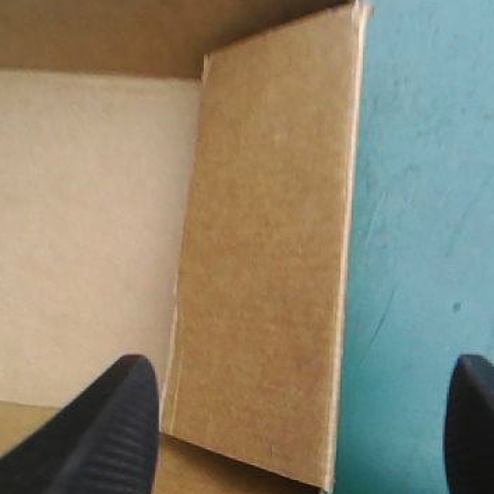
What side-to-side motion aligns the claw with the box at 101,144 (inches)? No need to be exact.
Left: 4 inches.
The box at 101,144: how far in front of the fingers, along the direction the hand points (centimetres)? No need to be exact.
Roughly 24 centimetres.
